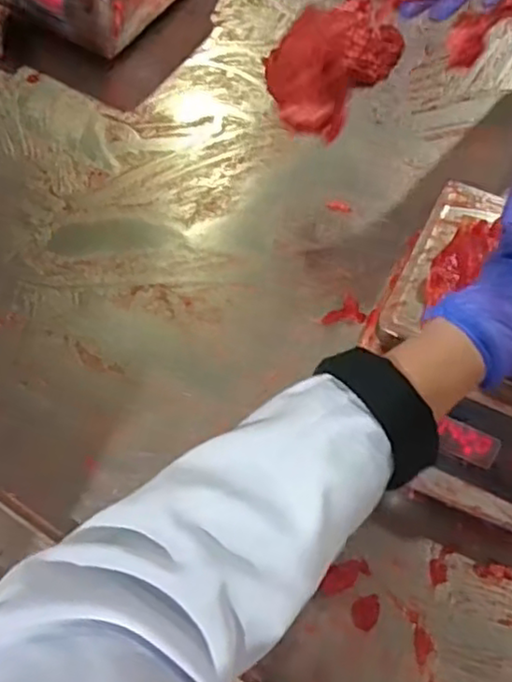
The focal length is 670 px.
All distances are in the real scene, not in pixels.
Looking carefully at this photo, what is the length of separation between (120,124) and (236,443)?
0.631 metres

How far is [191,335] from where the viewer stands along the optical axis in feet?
2.284

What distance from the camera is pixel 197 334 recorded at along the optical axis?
0.696m

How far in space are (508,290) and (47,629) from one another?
293 mm

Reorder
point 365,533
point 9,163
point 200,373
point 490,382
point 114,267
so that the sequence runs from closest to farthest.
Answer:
point 490,382 → point 365,533 → point 200,373 → point 114,267 → point 9,163

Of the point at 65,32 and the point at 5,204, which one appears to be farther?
the point at 65,32

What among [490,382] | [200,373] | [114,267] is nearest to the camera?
[490,382]

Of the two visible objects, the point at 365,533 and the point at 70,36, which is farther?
the point at 70,36

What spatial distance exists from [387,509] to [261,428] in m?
0.303

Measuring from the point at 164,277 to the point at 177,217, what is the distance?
82mm

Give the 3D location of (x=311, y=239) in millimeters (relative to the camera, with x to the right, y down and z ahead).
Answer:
(63, -115, 751)

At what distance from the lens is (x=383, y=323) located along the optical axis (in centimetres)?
51.7

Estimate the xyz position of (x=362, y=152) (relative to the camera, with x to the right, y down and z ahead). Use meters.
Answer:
(0.129, -0.226, 0.793)

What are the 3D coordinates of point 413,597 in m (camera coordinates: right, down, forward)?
(0.134, 0.217, 0.562)

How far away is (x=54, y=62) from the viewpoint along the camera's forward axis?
0.886 meters

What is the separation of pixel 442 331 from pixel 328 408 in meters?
0.088

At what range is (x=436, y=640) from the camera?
0.546m

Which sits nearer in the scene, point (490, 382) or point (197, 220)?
point (490, 382)

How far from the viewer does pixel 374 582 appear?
1.865 feet

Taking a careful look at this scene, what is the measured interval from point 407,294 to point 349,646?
0.954 ft

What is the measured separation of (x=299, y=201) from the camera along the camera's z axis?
773 mm

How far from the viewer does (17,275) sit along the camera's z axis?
736 mm

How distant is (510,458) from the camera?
0.526 meters
